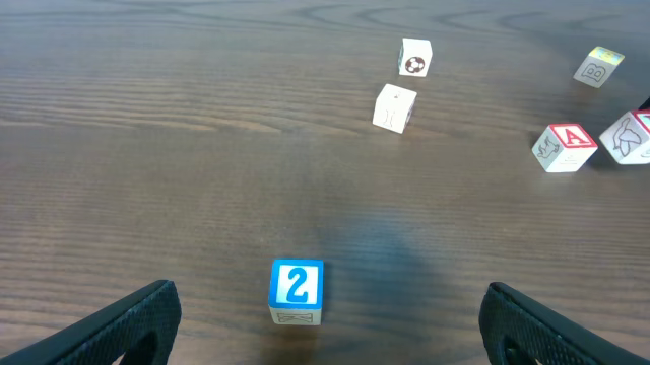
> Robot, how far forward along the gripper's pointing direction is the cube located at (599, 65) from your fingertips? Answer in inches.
12.2 in
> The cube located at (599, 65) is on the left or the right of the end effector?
Right
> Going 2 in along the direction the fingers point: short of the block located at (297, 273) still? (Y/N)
Y
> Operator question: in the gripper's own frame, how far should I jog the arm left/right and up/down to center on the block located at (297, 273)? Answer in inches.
Left 0.7 in and down 2.3 in
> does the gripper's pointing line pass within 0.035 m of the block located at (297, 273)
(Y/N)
N
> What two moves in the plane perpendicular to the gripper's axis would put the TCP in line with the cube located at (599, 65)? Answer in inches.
Right 11.8 in and up 1.2 in
